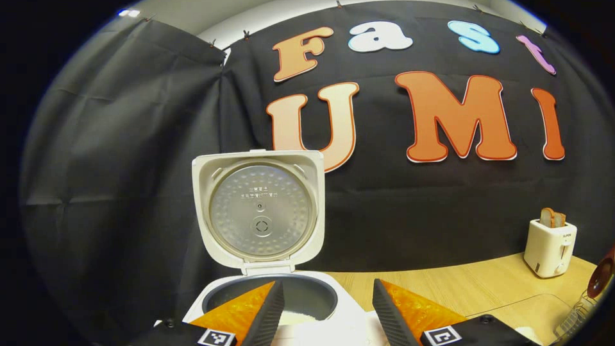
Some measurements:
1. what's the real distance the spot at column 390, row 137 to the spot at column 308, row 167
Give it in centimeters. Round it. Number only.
30
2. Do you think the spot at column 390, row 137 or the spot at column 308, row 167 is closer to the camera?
spot at column 308, row 167
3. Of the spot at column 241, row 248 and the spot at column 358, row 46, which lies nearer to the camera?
spot at column 241, row 248
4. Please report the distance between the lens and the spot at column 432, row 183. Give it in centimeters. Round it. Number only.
49
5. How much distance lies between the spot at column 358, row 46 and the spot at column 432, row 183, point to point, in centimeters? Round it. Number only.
61
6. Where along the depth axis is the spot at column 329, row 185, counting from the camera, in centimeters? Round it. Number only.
62
